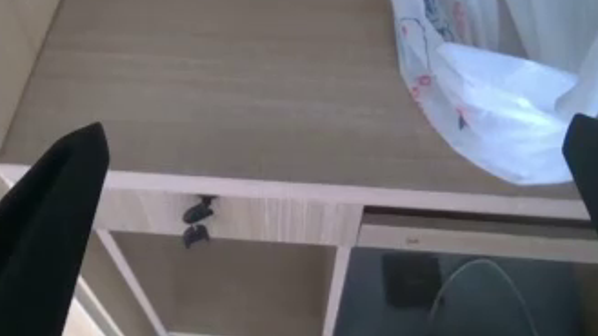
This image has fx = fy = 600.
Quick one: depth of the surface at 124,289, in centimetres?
90.0 centimetres

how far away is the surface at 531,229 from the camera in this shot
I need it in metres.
0.604 metres

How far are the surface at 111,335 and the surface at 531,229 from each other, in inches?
24.0 inches

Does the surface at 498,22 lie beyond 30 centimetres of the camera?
yep

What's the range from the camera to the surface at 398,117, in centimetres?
55.5 centimetres

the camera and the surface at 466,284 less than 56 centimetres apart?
nope

